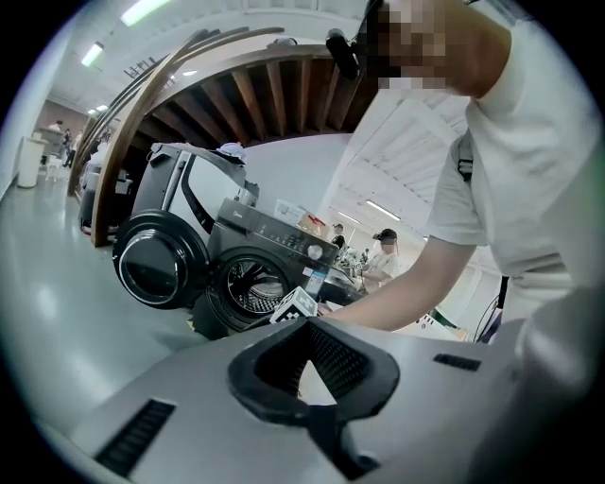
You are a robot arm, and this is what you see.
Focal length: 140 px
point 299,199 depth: 202 centimetres.
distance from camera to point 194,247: 53 centimetres.
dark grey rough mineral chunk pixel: No dark grey rough mineral chunk in view.
